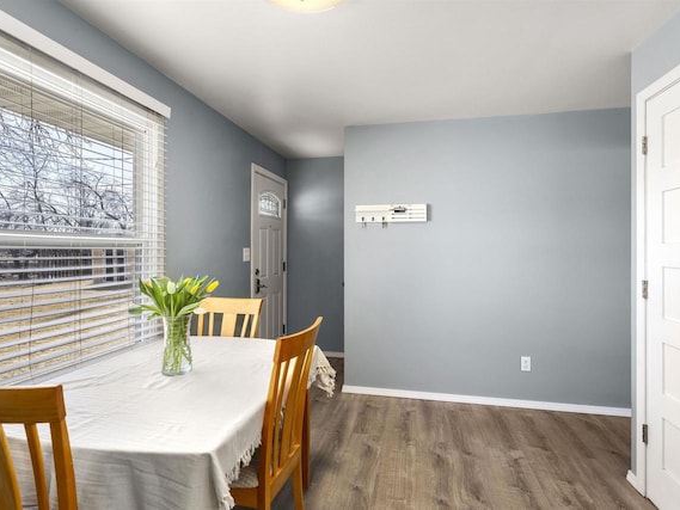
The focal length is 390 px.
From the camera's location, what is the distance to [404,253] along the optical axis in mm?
3448

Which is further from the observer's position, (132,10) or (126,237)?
(126,237)

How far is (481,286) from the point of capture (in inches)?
130

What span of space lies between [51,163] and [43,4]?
0.69 meters

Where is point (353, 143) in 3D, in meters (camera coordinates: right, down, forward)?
(0.12, -1.03, 3.56)

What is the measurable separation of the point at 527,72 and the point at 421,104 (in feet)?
2.61

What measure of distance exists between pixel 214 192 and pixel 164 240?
2.49ft

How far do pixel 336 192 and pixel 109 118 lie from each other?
288 centimetres

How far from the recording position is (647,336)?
2.06 m

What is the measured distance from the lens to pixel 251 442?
1260mm

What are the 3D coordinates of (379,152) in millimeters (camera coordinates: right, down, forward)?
(359, -934, 3506)

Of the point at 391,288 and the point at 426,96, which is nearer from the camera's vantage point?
the point at 426,96

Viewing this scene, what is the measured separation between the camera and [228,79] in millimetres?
2569

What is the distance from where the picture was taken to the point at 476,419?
2.97 meters

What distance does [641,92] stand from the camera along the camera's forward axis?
6.91ft

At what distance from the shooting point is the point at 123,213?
2.18 metres

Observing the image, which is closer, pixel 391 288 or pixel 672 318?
pixel 672 318

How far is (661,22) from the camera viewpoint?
6.35 ft

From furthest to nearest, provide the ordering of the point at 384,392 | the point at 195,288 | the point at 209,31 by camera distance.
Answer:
the point at 384,392
the point at 209,31
the point at 195,288

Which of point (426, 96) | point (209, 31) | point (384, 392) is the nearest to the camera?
point (209, 31)

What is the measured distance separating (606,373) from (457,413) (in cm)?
124

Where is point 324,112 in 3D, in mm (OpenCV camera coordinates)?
(-129, -1190, 3224)

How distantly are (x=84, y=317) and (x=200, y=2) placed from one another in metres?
1.60
